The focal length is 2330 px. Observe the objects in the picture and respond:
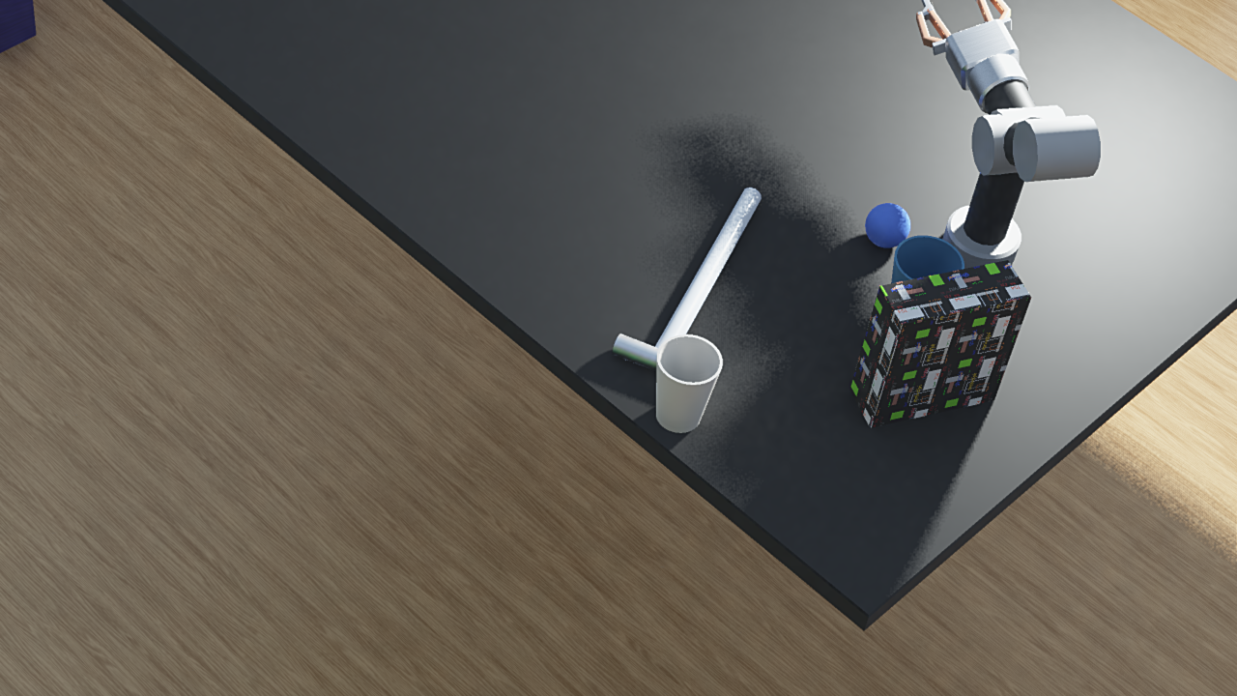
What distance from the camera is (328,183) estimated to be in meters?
2.943

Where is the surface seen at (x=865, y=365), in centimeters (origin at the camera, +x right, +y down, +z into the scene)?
(28.9, 2.1, 272.5)

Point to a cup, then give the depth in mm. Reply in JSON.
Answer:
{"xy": [685, 381], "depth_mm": 2721}

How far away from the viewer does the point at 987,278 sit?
8.763 feet

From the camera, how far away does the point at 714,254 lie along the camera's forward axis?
2871 millimetres

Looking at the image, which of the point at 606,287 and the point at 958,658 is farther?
the point at 958,658

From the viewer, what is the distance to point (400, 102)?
9.926 ft

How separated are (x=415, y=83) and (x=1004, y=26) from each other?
76.5 cm

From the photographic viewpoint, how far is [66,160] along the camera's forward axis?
413.1cm

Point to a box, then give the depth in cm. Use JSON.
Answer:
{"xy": [938, 342], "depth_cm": 266.2}

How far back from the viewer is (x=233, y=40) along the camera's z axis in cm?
306.9

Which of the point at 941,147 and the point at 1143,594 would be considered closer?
the point at 941,147

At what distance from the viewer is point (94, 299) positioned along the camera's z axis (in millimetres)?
3925

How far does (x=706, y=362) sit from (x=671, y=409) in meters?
0.069

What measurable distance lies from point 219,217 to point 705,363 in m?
1.626

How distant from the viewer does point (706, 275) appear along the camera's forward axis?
284.7 centimetres

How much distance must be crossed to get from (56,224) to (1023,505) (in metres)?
1.720

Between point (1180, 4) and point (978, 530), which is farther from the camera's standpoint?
point (1180, 4)

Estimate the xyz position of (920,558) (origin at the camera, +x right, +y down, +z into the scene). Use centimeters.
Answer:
(34.1, 23.7, 262.7)
